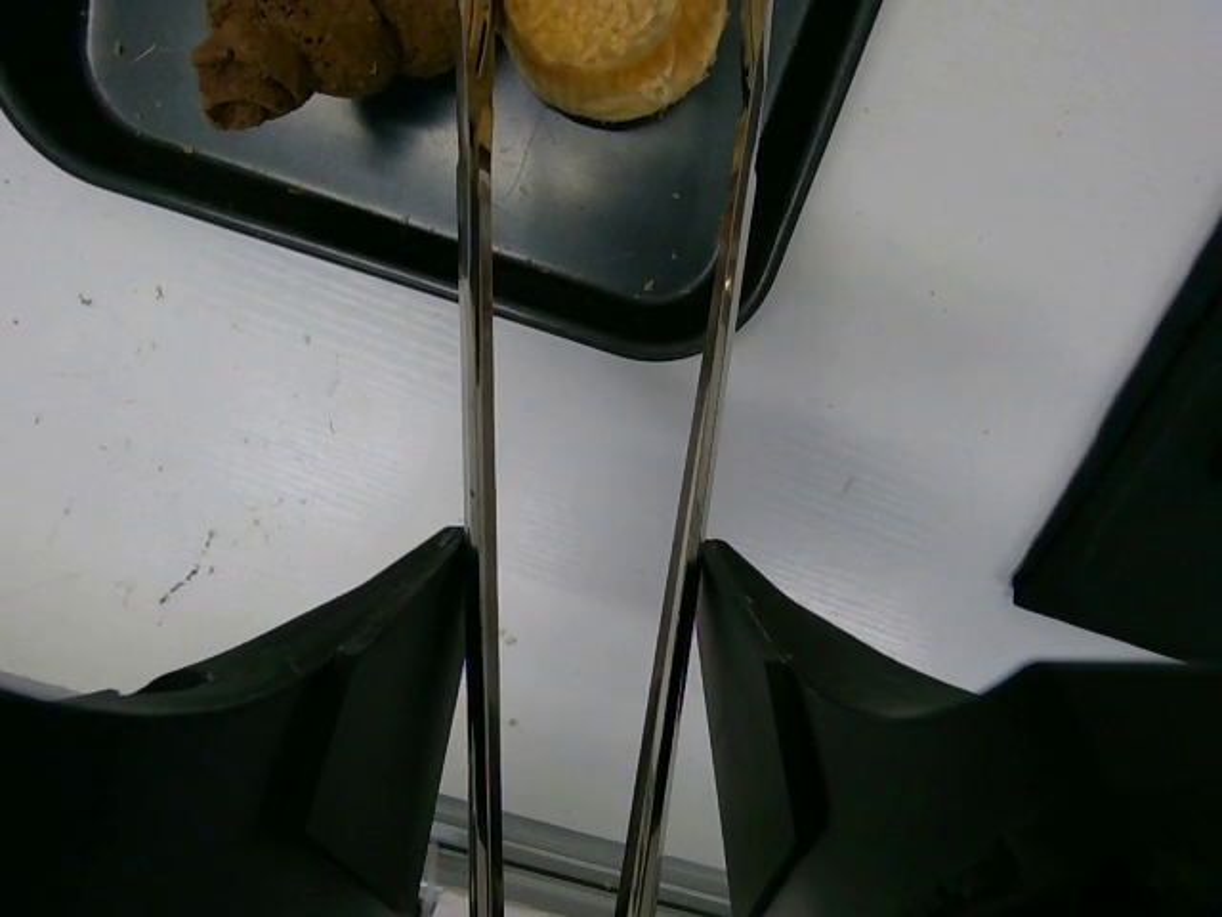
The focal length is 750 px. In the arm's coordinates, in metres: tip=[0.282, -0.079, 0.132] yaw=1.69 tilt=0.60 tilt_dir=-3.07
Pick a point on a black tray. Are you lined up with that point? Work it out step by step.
Black tray: at (604, 214)
Spot straight below the gripper: (584, 417)
Offset right in the picture ~ 0.006 m
Offset up in the picture ~ 0.068 m
Picture right, in the arm's axes = (cos(yaw), sin(yaw)) = (cos(1.69), sin(1.69)) = (-0.119, 0.993)
Picture up, in the arm's axes = (-sin(yaw), cos(yaw)) = (-0.993, -0.119)
Move = offset right * picture right + offset up * picture up = 0.006 * (-0.119, 0.993) + 0.068 * (-0.993, -0.119) = (-0.068, -0.002) m
Target = tip + move = (0.282, -0.079) + (-0.068, -0.002) = (0.214, -0.081) m
Length of the move = sqrt((-0.068)**2 + (-0.002)**2) = 0.068 m
Lined up (within 0.02 m)? 0.068 >= 0.02, so no
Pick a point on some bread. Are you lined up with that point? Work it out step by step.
Bread: at (613, 62)
Spot straight below the gripper: (584, 417)
Offset right in the picture ~ 0.007 m
Offset up in the picture ~ 0.103 m
Picture right, in the arm's axes = (cos(yaw), sin(yaw)) = (cos(1.69), sin(1.69)) = (-0.119, 0.993)
Picture up, in the arm's axes = (-sin(yaw), cos(yaw)) = (-0.993, -0.119)
Move = offset right * picture right + offset up * picture up = 0.007 * (-0.119, 0.993) + 0.103 * (-0.993, -0.119) = (-0.103, -0.005) m
Target = tip + move = (0.282, -0.079) + (-0.103, -0.005) = (0.179, -0.084) m
Length of the move = sqrt((-0.103)**2 + (-0.005)**2) = 0.103 m
Lined up (within 0.02 m)? 0.103 >= 0.02, so no
